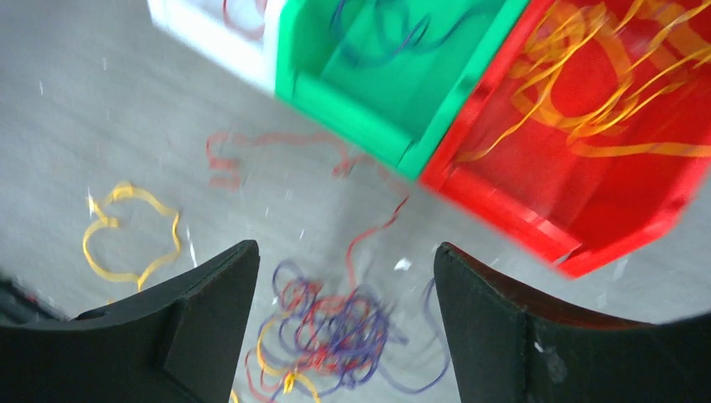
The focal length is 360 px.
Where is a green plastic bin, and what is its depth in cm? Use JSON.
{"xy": [388, 105], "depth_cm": 27.9}
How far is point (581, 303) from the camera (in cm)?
25.8
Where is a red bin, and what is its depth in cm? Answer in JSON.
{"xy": [573, 151], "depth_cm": 25.7}
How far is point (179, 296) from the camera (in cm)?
8.7
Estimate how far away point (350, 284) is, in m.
0.28
